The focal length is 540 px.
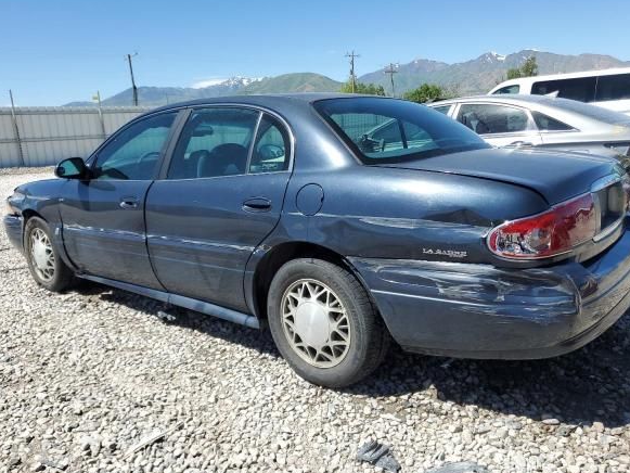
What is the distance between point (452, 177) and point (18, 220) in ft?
13.8

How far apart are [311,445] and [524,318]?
1127 millimetres

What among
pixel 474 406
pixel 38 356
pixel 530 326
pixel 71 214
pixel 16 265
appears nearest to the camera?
pixel 530 326

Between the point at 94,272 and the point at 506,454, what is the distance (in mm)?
3322

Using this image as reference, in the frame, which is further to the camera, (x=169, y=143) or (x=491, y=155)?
(x=169, y=143)

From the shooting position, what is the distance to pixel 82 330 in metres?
3.98

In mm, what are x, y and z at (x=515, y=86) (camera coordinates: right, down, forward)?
(4321, -3233, 11583)

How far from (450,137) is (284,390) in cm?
180

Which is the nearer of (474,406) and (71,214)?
(474,406)

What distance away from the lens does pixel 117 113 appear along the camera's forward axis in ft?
86.9

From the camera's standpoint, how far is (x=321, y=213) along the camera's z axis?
107 inches

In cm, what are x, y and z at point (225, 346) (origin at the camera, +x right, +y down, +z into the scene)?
(-60, 74, 360)

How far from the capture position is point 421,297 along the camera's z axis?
2452 millimetres

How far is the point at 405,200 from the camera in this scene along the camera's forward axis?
8.06 ft

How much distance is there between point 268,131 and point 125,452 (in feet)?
6.06

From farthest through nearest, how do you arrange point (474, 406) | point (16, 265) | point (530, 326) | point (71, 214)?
point (16, 265) > point (71, 214) > point (474, 406) > point (530, 326)

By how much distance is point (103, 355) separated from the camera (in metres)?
3.55

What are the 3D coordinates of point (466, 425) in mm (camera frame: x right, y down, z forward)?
(734, 914, 2576)

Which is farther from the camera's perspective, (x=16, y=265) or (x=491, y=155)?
(x=16, y=265)

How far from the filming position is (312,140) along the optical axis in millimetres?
2906

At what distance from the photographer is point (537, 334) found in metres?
2.29

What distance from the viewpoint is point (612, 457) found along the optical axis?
89.3 inches

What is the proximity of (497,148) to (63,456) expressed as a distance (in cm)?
285
